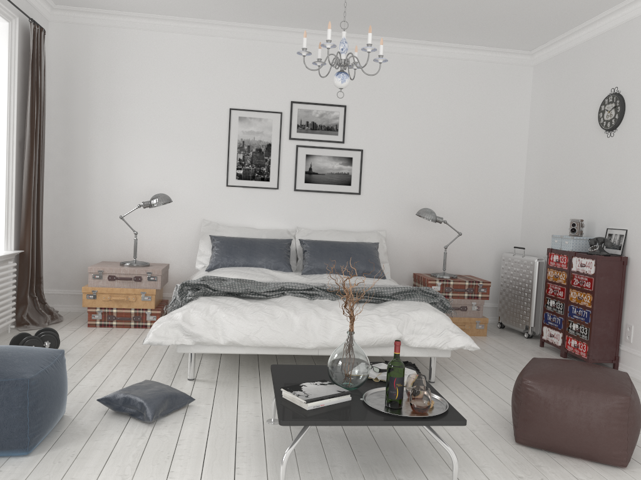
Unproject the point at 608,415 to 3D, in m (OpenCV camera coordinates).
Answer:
(1.40, 0.86, 2.70)

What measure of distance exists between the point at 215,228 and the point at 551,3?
3.69m

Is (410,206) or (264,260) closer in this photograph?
(264,260)

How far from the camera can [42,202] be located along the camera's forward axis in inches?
207

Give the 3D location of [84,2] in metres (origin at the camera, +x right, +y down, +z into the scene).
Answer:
(-2.25, -2.27, 5.29)

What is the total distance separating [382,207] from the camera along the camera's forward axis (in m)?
6.05

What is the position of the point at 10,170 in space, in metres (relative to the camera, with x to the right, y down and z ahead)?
(-2.68, -0.60, 4.79)

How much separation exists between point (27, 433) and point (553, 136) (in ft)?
17.3

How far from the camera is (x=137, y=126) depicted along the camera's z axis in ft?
18.6

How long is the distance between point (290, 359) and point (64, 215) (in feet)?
9.59

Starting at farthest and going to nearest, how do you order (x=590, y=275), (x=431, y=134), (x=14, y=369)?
(x=431, y=134) > (x=590, y=275) > (x=14, y=369)

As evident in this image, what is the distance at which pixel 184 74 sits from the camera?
568 cm

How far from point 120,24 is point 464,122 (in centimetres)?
373

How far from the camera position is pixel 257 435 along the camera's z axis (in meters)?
2.88

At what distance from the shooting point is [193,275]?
219 inches

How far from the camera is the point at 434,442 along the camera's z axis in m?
2.92

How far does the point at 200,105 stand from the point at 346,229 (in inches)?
78.6

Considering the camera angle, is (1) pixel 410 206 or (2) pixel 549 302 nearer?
(2) pixel 549 302

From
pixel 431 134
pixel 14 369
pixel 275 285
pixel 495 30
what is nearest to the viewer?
pixel 14 369

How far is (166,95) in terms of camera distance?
5672 millimetres

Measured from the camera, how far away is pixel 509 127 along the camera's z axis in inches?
243

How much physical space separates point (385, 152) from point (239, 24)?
201 cm

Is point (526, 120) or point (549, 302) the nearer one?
point (549, 302)
